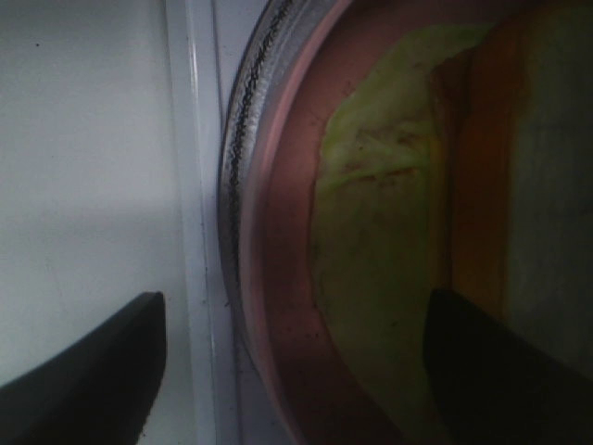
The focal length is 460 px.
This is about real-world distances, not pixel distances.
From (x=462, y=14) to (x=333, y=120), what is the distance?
6.3 centimetres

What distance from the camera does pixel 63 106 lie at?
171 mm

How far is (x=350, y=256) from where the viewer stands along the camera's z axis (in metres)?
0.156

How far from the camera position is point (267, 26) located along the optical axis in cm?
14.7

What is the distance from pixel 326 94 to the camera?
5.92 inches

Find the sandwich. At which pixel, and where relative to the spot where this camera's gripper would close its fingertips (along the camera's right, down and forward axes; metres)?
[389, 241], offset (0.032, -0.019, 0.037)

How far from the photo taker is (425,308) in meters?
0.160

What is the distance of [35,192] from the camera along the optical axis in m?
0.169

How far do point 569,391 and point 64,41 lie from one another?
183 millimetres

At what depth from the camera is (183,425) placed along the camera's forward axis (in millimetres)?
200

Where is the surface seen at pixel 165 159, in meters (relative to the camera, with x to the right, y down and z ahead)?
(-0.053, -0.018, 0.188)

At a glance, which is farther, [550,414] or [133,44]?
[133,44]

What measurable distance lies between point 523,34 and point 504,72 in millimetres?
13

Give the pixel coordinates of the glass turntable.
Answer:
[236,158]

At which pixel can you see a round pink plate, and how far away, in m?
[279, 279], 0.150 m

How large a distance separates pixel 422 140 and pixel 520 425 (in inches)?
3.89

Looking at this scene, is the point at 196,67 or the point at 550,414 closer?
the point at 550,414

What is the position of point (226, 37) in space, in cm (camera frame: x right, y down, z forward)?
(-2.3, -5.5, 15.2)

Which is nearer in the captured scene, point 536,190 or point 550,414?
point 550,414

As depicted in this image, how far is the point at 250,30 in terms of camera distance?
153 millimetres
